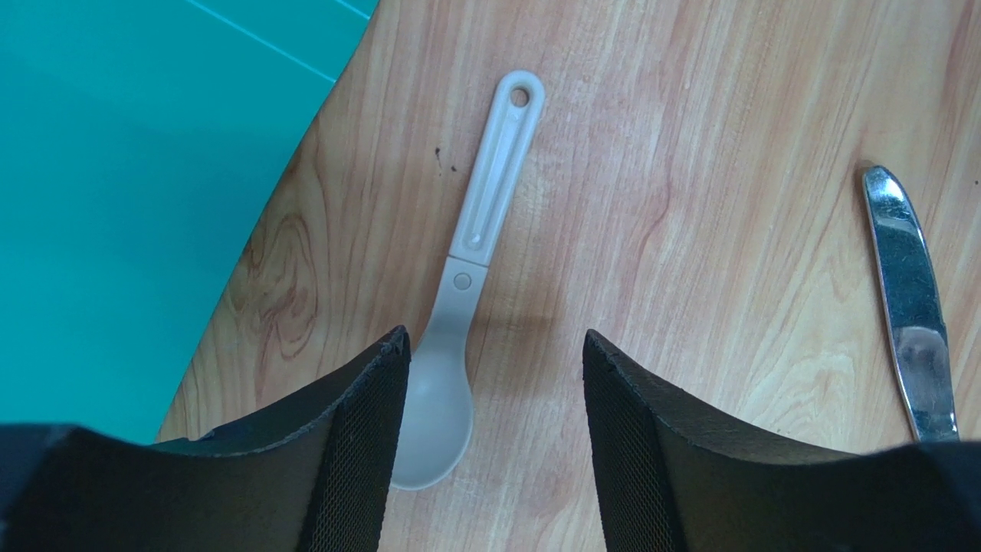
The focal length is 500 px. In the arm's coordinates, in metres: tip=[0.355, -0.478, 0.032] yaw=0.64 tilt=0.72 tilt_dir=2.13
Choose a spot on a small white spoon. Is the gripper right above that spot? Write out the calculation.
Small white spoon: at (474, 248)
Where the gripper would land: (491, 330)
Offset right in the image ~ -0.006 m
Offset up in the image ~ 0.028 m
Image right, in the arm's axes = (cos(yaw), sin(yaw)) = (cos(0.64), sin(0.64)) = (0.802, 0.597)
Image up, in the arm's axes = (-sin(yaw), cos(yaw)) = (-0.597, 0.802)
Move = offset right * image right + offset up * image up = -0.006 * (0.802, 0.597) + 0.028 * (-0.597, 0.802) = (-0.022, 0.019) m
Target = tip + move = (0.355, -0.478) + (-0.022, 0.019) = (0.333, -0.459) m
Distance to move = sqrt((-0.022)**2 + 0.019**2) = 0.029 m
Lined up (within 0.02 m)? 0.029 >= 0.02, so no
